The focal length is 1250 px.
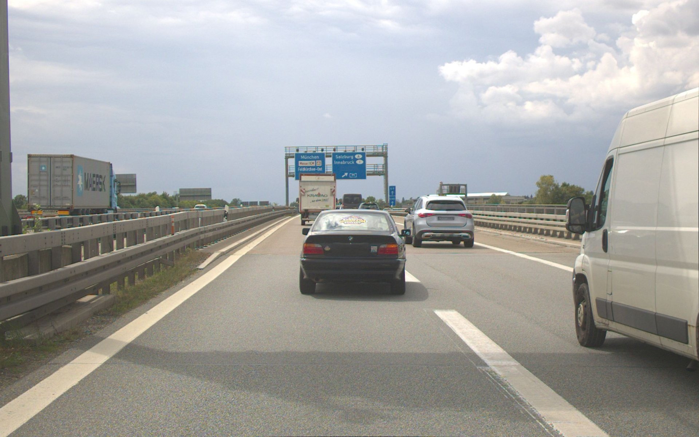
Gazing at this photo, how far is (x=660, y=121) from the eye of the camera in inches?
426

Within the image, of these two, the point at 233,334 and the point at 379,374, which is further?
the point at 233,334

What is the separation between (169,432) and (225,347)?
14.8 ft

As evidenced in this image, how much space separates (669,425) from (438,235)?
29.3 metres

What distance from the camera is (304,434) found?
26.4 feet

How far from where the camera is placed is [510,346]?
13.2m

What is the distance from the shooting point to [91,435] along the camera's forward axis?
806 centimetres

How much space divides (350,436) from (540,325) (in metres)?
7.71

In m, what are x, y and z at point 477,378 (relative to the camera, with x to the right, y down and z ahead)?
(1.13, 1.41, 10.76)

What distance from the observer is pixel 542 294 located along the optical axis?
20106 mm

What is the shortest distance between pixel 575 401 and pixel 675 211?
1.75 meters

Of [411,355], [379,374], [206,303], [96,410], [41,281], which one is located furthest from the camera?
[206,303]

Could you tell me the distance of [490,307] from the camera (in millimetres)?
17876

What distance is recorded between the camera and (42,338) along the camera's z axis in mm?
12727

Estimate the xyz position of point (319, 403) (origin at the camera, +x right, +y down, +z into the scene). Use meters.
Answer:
(-0.21, 1.42, 9.38)

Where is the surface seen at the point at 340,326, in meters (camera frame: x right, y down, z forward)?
(-0.08, 1.34, 15.00)

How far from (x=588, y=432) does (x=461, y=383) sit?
230 centimetres

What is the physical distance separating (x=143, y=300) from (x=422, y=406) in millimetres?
10106

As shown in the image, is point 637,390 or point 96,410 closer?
point 96,410

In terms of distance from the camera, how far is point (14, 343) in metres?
12.2

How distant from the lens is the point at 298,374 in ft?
35.7

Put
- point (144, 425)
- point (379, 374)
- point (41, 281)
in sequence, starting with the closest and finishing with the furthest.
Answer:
point (144, 425) → point (379, 374) → point (41, 281)

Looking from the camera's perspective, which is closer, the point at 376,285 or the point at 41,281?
the point at 41,281
